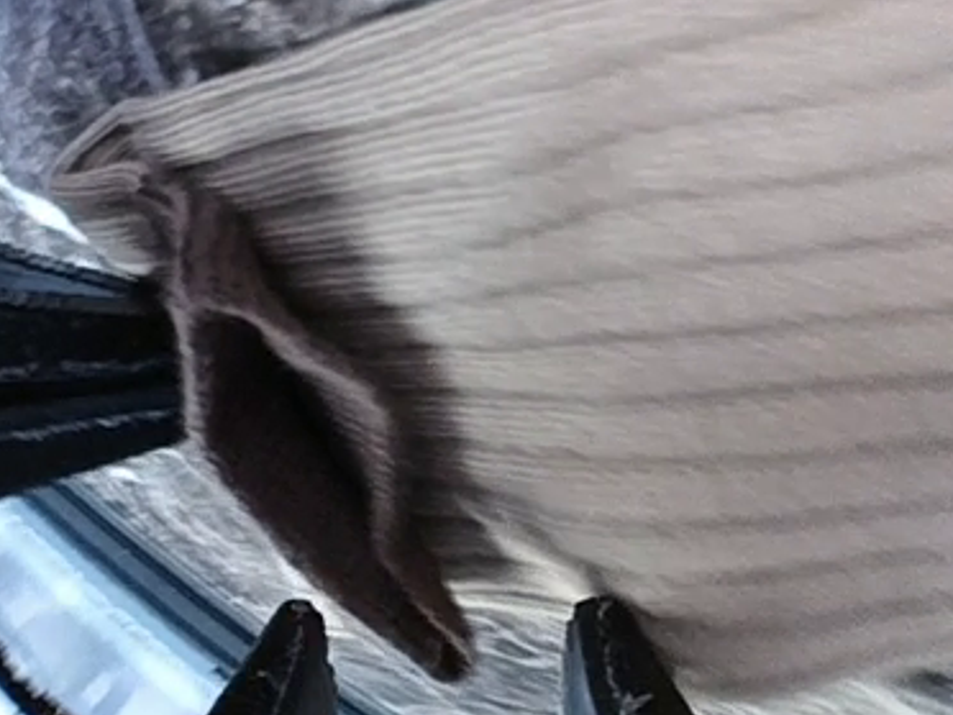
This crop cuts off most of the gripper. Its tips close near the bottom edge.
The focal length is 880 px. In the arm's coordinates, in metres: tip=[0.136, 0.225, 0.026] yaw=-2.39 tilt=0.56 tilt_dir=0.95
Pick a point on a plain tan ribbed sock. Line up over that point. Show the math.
Plain tan ribbed sock: at (782, 267)
Going straight down, the gripper lands at: (468, 650)
Error right in the image ≈ 0.021 m
Error up in the image ≈ 0.057 m
Image right, in the arm's axes = (cos(yaw), sin(yaw)) = (cos(-2.39), sin(-2.39)) = (-0.731, -0.683)
Image up, in the arm's axes = (-sin(yaw), cos(yaw)) = (0.683, -0.731)
Move = error right * image right + error up * image up = 0.021 * (-0.731, -0.683) + 0.057 * (0.683, -0.731) = (0.024, -0.056) m
Target = tip + move = (0.136, 0.225) + (0.024, -0.056) = (0.160, 0.169) m
Length of the move = sqrt(0.024^2 + (-0.056)^2) = 0.061 m
Lined up already (within 0.02 m)? 0.061 >= 0.02, so no
